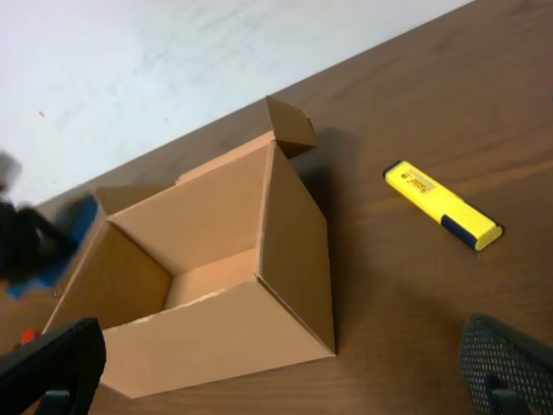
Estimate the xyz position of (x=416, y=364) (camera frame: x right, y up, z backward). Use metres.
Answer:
(0.084, -0.094, -0.226)

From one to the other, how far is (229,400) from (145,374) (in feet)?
0.218

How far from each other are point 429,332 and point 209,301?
137mm

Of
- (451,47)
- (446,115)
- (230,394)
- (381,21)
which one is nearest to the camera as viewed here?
(230,394)

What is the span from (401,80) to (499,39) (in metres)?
0.108

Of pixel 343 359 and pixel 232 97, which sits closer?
pixel 343 359

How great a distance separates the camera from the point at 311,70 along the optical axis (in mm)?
597

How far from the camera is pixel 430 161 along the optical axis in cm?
33.7

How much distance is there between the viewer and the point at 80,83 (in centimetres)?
67.2

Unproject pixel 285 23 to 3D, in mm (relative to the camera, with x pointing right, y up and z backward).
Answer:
(14, 269, -552)

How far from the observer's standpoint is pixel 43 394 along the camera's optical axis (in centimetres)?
7.4

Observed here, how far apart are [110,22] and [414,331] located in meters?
0.612

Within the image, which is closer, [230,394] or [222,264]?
[230,394]

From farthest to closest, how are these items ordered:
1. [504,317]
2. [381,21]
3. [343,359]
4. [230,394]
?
[381,21] > [230,394] > [343,359] > [504,317]

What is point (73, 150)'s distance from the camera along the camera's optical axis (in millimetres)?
791

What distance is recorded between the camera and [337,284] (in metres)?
0.297

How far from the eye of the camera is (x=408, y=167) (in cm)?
32.3

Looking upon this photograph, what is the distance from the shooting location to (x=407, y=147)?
0.365 m

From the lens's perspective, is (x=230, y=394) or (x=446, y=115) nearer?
(x=230, y=394)

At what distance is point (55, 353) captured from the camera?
0.254 feet

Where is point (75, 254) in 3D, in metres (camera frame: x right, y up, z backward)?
(-0.220, -0.051, -0.414)

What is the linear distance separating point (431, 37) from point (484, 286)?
376 millimetres

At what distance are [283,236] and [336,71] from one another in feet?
1.297
